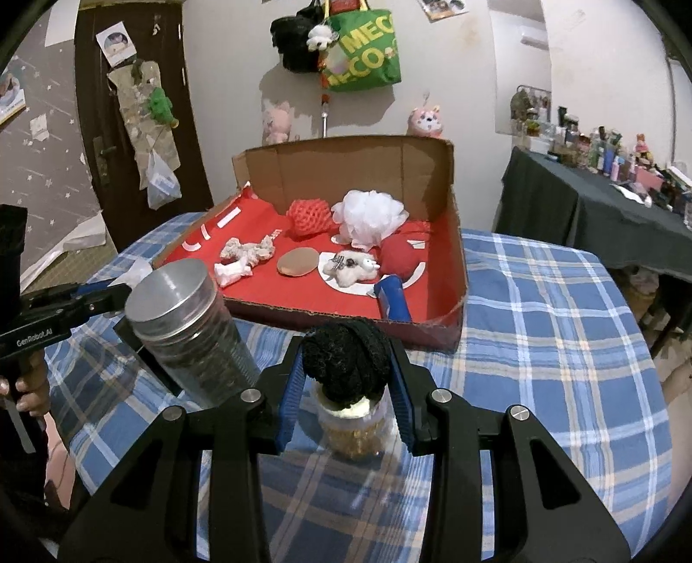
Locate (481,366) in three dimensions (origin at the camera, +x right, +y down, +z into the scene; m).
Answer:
(0.119, 0.077, 0.200)

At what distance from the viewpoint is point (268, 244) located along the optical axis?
35.1cm

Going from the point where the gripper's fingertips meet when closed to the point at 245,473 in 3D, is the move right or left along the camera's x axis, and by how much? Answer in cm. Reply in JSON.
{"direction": "left", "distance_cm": 2.5}

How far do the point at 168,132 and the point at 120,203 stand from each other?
50.7cm

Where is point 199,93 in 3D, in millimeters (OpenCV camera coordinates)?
(-917, -1162, 1221)

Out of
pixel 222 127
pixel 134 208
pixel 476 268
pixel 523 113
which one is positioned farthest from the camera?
pixel 222 127

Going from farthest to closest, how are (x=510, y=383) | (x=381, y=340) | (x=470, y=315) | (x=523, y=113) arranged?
(x=523, y=113), (x=470, y=315), (x=510, y=383), (x=381, y=340)

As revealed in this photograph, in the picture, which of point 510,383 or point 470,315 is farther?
point 470,315

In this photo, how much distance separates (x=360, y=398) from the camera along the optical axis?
11.1 centimetres

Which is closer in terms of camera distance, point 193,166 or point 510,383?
point 510,383

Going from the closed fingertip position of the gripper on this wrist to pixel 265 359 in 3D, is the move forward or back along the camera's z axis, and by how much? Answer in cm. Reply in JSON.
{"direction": "forward", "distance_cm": 10.3}

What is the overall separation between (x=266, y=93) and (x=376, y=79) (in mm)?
652

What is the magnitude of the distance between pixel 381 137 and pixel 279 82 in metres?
1.169

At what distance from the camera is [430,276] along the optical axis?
30.1cm

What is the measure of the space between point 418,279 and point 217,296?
8.97 inches

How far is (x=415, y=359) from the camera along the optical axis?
0.214 meters

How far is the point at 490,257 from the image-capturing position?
329 millimetres

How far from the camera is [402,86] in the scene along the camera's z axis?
38.42 inches

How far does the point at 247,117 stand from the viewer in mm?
1270

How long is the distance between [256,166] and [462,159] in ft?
3.414

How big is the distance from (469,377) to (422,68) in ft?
4.129

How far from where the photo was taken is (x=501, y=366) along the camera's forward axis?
19.5 cm

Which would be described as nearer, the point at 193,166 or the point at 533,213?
the point at 533,213

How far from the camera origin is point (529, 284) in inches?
10.72

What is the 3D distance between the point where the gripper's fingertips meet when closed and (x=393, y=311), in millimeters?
122

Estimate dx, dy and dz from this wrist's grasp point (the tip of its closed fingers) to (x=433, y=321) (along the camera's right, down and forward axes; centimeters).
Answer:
(6.6, -0.2, 6.2)

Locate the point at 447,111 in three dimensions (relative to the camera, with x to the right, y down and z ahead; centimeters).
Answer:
(47.4, -75.3, 98.3)
